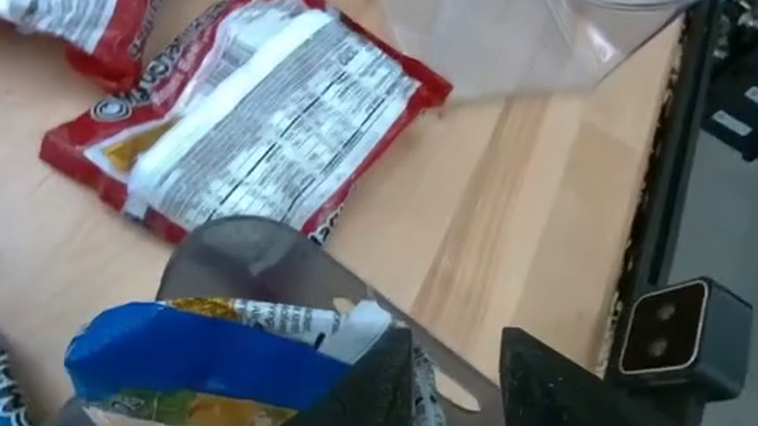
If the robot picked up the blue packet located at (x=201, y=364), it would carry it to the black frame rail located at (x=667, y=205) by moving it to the right in the frame.
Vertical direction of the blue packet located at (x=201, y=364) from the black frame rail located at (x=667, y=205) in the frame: down
